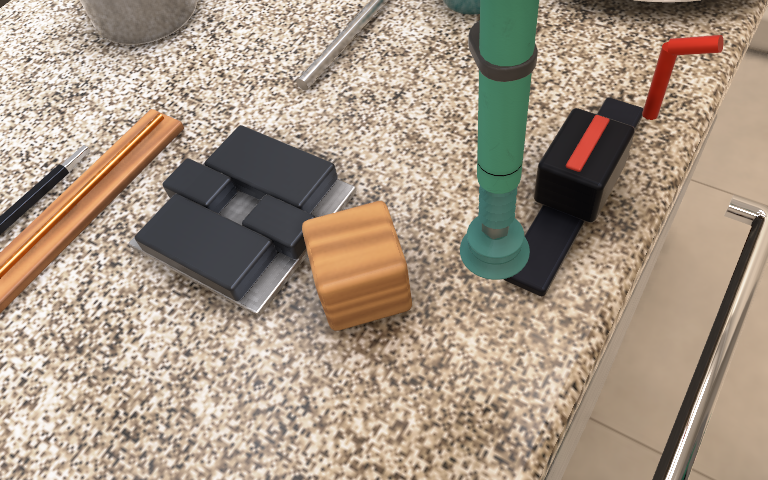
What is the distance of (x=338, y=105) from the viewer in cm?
55.0

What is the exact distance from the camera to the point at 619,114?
19.70 inches

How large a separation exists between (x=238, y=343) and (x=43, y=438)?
12.8cm

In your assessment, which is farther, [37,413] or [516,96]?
[37,413]

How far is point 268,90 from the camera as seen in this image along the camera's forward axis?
568 millimetres

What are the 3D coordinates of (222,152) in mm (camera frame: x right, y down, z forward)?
(-119, -65, 499)

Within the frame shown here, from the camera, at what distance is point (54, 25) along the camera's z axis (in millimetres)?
652

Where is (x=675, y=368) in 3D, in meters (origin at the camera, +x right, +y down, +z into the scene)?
(0.572, 0.252, 1.326)

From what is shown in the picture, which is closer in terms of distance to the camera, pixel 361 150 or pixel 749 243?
pixel 361 150

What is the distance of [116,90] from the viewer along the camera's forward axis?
1.929 feet

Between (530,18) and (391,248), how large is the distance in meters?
0.209

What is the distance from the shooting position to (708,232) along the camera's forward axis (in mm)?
1494

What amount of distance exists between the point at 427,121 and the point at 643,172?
16.4 centimetres

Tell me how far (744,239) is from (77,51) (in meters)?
1.377

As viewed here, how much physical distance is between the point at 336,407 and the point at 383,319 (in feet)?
0.210

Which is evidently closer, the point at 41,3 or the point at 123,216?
the point at 123,216

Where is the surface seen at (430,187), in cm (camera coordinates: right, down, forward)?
(3.4, -3.8, 49.2)

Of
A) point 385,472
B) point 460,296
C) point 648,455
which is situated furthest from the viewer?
point 648,455

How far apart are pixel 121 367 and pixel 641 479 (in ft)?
3.489

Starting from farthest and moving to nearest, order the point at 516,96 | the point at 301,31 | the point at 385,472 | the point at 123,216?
the point at 301,31 → the point at 123,216 → the point at 385,472 → the point at 516,96

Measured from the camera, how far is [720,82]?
52.4 cm

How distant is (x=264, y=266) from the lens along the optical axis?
0.453 metres

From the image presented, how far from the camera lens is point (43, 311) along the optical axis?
46.4 centimetres
